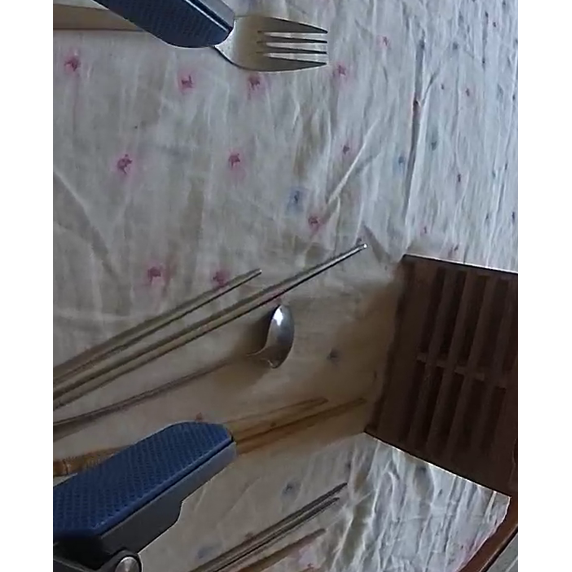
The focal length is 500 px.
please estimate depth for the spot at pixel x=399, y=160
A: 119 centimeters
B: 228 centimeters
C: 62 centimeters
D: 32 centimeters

D: 32 centimeters

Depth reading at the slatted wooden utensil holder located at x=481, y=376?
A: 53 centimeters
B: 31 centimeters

B: 31 centimeters

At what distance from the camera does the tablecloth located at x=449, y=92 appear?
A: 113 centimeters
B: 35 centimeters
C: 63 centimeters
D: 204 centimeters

B: 35 centimeters

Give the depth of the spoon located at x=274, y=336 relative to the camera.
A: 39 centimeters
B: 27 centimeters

B: 27 centimeters

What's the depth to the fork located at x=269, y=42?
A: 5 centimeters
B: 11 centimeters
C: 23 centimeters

C: 23 centimeters

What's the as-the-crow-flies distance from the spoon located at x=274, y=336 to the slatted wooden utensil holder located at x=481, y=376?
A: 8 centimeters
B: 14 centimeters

B: 14 centimeters

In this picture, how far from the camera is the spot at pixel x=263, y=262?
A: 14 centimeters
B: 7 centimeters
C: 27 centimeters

C: 27 centimeters

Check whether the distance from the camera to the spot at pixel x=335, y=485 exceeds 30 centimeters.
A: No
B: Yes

B: Yes

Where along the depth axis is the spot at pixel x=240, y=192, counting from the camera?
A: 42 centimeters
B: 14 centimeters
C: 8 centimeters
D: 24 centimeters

D: 24 centimeters

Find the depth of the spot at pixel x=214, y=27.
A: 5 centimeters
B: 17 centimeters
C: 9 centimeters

C: 9 centimeters

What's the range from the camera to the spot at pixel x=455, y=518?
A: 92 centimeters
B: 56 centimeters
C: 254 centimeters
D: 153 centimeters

B: 56 centimeters

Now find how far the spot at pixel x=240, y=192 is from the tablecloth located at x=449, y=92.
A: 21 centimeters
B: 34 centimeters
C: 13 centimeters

A: 21 centimeters

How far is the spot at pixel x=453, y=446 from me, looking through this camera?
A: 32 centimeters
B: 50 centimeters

A: 32 centimeters

